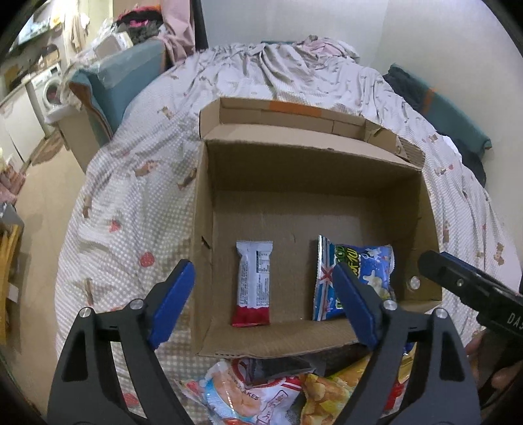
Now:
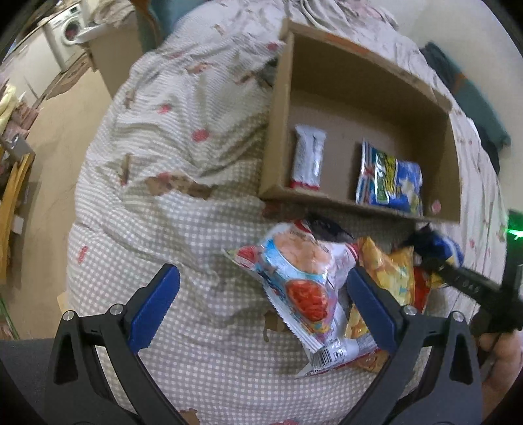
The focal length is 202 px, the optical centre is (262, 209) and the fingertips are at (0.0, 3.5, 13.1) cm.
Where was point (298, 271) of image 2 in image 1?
[232, 411]
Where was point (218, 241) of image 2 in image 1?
[170, 371]
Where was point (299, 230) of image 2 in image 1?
[234, 375]
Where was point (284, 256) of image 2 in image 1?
[221, 396]
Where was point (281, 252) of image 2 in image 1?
[219, 393]
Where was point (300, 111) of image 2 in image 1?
[241, 221]
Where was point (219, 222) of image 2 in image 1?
[170, 355]
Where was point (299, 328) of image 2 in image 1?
out of view
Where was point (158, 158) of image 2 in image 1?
[111, 287]
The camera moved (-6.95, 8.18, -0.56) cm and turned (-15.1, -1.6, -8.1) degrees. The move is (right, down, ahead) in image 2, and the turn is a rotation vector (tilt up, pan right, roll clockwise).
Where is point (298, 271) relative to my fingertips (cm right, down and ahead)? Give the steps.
Match in image 1: (232, 411)
Lens distortion: too large to triangulate
Estimated depth: about 14.3 cm
Right of the camera: about 2.7 cm
Down from the camera: about 4.6 cm
From the fingertips = (right, down, depth) - fingertips = (2.7, 4.6, 14.3) - (0.0, 3.5, 13.1) = (2.7, 1.1, 1.2) cm
If I closed now, would that point be between the fingertips? maybe
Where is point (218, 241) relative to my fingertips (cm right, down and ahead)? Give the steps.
Match in image 1: (170, 371)
Lens distortion: too large to triangulate
Estimated depth: about 19.0 cm
Right of the camera: about -4.3 cm
Down from the camera: about 3.1 cm
From the fingertips = (right, down, depth) - fingertips = (-4.3, 3.1, 19.0) - (0.0, 3.5, 13.1) = (-4.3, -0.4, 5.9) cm
If I closed now, would that point be between the fingertips? no
